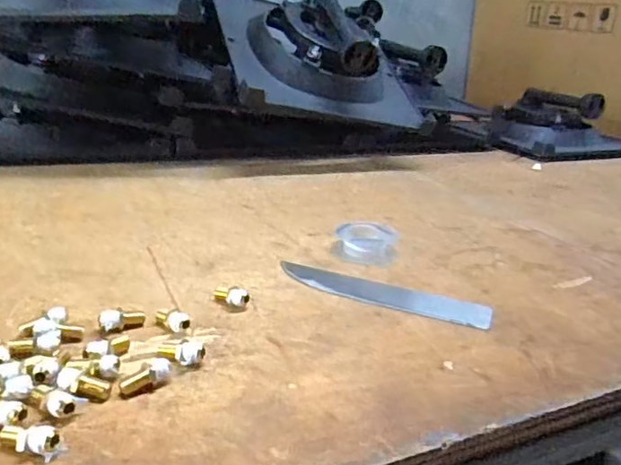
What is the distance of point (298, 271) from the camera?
0.486 meters

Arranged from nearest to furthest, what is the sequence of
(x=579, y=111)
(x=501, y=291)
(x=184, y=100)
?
(x=501, y=291)
(x=184, y=100)
(x=579, y=111)

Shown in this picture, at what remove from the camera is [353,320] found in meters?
0.412

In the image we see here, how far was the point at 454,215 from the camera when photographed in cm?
66.4

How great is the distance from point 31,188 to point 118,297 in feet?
0.970

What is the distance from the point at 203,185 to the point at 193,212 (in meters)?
0.100

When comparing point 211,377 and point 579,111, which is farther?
point 579,111

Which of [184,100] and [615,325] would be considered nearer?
[615,325]

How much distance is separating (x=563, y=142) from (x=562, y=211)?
1.318 feet

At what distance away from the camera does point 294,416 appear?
31.0 cm

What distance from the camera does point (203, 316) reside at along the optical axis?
15.93 inches

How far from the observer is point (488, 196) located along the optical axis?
732mm

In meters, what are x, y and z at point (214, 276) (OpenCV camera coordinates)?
(-0.078, 0.036, 0.470)

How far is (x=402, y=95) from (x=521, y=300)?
0.511 m

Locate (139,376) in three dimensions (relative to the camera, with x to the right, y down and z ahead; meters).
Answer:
(-0.094, 0.080, 0.321)

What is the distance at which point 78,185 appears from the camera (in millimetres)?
669

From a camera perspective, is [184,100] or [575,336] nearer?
[575,336]

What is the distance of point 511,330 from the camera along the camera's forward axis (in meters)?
0.409

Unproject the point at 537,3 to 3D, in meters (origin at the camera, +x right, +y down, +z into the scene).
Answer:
(0.554, -0.561, 1.367)

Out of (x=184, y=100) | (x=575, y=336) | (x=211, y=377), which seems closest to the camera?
(x=211, y=377)

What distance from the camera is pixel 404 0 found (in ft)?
4.980

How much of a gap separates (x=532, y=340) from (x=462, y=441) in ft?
0.424

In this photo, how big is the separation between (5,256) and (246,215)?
0.229 metres
